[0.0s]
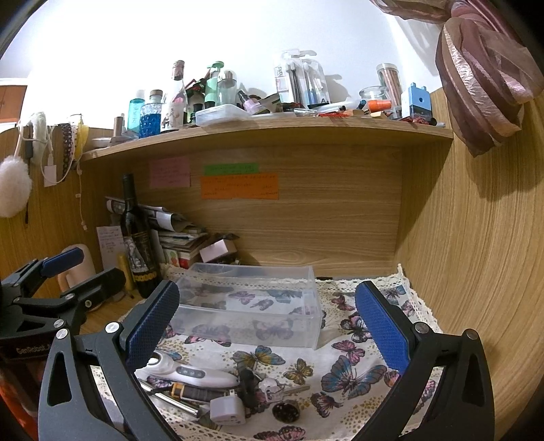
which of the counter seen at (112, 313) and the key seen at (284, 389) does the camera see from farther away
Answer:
counter
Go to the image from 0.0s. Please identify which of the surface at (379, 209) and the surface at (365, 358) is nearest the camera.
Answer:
surface at (365, 358)
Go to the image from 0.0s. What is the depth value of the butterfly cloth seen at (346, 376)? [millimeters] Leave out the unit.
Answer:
221
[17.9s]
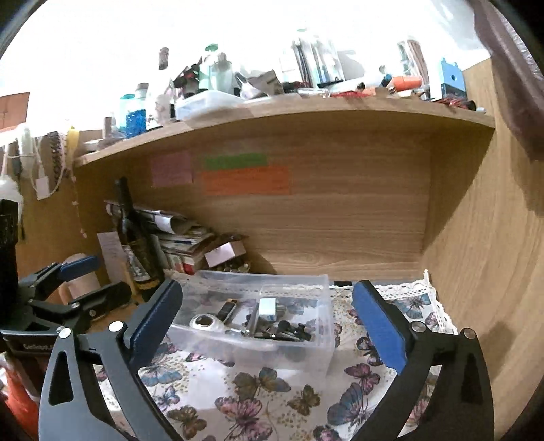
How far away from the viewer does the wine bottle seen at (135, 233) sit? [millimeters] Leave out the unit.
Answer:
362
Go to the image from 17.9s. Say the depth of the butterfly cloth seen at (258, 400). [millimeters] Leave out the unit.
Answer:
203
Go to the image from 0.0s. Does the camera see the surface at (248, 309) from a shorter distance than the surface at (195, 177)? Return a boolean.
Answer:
True
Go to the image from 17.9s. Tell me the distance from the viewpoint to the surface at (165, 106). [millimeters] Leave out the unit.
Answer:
259
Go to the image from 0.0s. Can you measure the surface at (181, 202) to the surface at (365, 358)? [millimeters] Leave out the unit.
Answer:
559
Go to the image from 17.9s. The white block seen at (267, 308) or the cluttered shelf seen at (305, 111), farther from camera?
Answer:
white block
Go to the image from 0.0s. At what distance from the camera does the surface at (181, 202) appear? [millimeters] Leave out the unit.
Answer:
549
